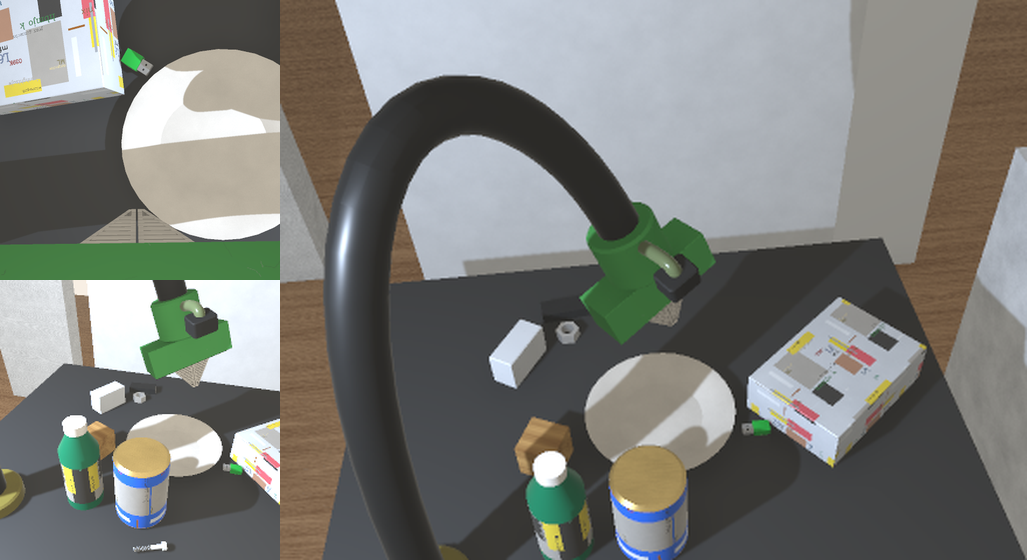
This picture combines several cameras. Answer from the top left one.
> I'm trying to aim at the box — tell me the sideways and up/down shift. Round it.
9 centimeters to the left, 9 centimeters up
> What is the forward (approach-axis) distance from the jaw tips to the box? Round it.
10 centimeters
